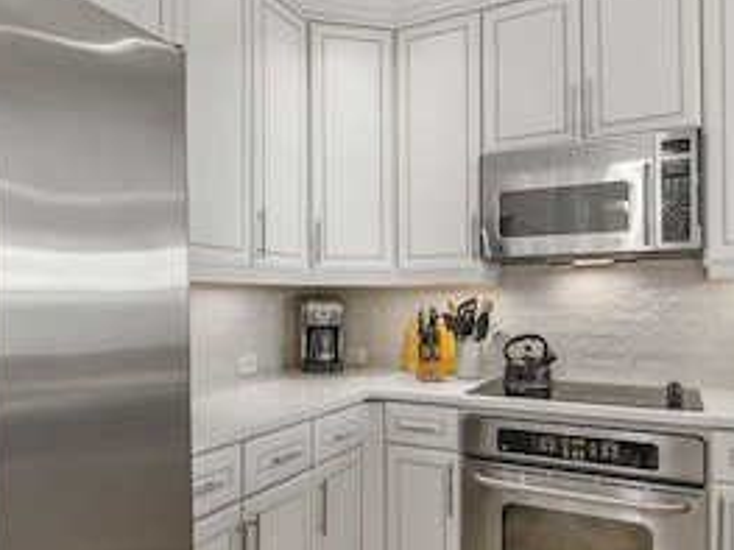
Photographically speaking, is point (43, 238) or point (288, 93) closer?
point (43, 238)

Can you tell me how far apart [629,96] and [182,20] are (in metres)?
1.59

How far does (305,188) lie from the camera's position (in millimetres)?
2822

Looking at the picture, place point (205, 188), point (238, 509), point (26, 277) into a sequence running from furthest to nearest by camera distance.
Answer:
1. point (205, 188)
2. point (238, 509)
3. point (26, 277)

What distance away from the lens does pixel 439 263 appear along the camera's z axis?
293cm

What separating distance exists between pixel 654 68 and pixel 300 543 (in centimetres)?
204

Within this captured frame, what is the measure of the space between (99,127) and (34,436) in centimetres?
51

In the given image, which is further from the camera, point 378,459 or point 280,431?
point 378,459

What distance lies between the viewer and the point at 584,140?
2.67 meters

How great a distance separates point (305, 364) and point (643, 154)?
64.2 inches

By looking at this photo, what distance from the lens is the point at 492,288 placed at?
124 inches

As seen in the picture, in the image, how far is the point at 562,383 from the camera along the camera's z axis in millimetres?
2872

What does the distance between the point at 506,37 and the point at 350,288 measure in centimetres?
133

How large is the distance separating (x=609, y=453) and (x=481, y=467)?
17.0 inches

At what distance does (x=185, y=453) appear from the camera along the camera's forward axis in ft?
4.34

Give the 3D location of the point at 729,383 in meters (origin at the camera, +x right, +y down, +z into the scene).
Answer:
(1.35, 0.42, 2.70)

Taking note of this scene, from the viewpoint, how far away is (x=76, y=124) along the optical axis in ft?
3.62

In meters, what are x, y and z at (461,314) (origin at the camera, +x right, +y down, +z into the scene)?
(0.39, 0.17, 2.96)

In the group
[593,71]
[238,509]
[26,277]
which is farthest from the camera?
[593,71]

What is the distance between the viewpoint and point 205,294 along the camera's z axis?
273 cm

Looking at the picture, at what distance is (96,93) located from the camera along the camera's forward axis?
3.77 ft

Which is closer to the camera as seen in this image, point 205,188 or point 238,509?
point 238,509

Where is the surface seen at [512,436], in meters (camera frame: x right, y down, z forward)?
(0.48, 0.56, 2.39)
